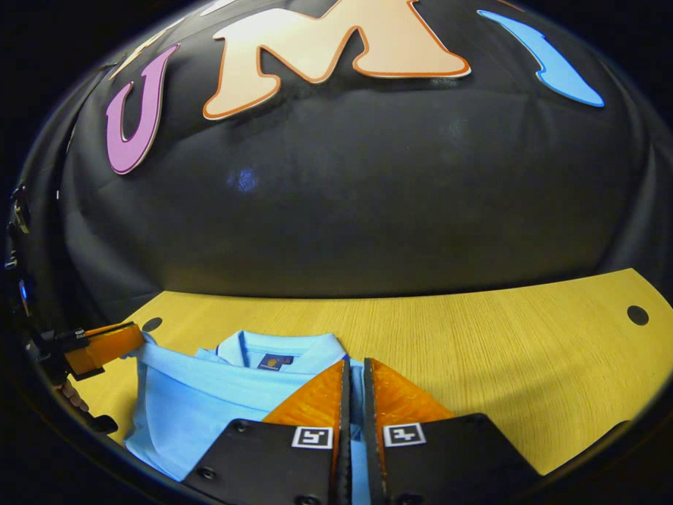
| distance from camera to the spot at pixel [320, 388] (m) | 0.10 |
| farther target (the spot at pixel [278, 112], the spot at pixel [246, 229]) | spot at pixel [246, 229] |
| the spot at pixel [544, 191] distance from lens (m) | 0.22 |
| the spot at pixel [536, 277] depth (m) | 0.27 |
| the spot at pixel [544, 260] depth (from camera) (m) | 0.26 |
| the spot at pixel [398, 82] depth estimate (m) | 0.21 |
